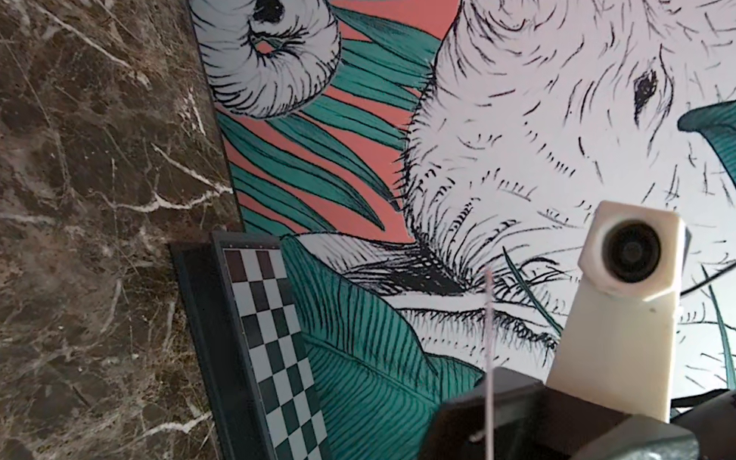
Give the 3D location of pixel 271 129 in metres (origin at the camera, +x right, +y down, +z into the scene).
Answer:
(-0.108, -0.110, 0.686)

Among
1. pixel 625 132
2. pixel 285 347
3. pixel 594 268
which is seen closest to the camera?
pixel 594 268

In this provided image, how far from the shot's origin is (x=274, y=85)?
0.69 m

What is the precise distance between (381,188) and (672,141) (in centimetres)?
35.2

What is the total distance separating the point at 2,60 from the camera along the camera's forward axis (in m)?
0.38

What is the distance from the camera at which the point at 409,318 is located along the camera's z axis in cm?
62.8

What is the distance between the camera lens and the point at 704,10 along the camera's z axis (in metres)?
0.55

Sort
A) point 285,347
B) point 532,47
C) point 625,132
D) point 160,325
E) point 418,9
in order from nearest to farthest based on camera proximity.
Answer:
point 160,325, point 285,347, point 625,132, point 532,47, point 418,9

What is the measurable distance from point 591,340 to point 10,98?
366 millimetres

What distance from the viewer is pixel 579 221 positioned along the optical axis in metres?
0.58

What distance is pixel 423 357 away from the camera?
2.039ft

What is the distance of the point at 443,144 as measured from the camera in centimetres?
62.6

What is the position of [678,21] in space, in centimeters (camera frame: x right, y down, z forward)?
(36.2, -22.9, 55.7)

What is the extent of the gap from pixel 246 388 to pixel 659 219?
36.7 centimetres

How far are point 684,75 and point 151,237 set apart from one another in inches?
22.42

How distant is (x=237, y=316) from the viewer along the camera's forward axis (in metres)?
0.46

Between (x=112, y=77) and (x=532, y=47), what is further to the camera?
(x=532, y=47)

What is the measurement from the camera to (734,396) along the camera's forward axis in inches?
8.41

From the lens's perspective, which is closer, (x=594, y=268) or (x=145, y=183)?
(x=594, y=268)

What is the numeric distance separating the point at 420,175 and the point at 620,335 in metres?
0.47

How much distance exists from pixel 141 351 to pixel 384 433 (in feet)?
1.07

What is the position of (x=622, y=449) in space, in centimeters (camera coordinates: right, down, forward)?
(6.7, 5.4, 11.9)
